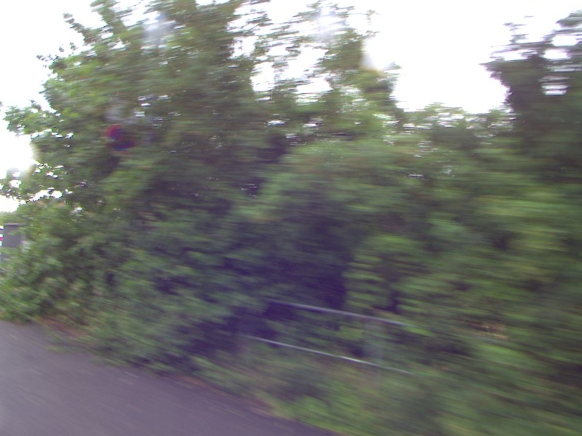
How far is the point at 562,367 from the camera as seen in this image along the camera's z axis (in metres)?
4.11

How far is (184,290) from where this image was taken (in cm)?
613

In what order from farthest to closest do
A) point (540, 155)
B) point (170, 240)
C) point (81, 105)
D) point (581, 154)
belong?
point (81, 105), point (170, 240), point (540, 155), point (581, 154)

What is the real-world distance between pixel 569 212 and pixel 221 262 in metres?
3.37

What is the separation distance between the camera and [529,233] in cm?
401

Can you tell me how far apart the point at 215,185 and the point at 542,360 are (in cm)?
363

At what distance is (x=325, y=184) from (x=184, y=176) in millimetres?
1596

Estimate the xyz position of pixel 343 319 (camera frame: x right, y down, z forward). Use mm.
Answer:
(597, 1131, 5755)

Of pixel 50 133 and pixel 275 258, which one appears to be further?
pixel 50 133

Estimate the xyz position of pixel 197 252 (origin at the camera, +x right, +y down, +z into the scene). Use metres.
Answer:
(-1.05, 0.37, 5.54)

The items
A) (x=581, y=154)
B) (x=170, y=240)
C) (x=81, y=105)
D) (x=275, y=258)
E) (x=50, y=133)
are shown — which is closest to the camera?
(x=581, y=154)

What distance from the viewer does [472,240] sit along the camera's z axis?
16.1ft

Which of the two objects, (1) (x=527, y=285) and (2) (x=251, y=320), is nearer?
(1) (x=527, y=285)

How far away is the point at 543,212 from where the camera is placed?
3995 mm

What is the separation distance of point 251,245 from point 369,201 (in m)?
1.57

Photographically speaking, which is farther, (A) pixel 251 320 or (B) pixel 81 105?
(B) pixel 81 105

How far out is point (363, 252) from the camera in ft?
16.6

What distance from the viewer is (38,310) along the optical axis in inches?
265

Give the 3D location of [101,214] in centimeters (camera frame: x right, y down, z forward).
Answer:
(-342, -5, 879)

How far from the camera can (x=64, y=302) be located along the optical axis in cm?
714

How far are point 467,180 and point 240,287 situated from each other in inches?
102

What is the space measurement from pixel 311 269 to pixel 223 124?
6.12ft

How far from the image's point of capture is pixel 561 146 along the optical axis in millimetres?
4347
